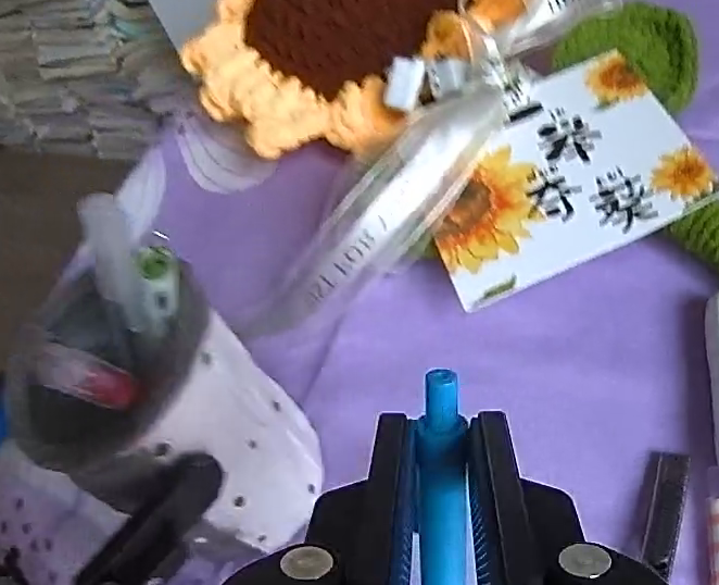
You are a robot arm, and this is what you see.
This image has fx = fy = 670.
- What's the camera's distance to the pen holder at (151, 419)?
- roughly 15.9 cm
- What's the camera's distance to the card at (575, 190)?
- roughly 24.1 cm
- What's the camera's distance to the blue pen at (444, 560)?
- roughly 13.2 cm
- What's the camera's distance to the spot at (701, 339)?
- roughly 22.1 cm
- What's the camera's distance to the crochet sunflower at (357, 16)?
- roughly 29.7 cm
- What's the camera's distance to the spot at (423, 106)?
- roughly 28.6 cm
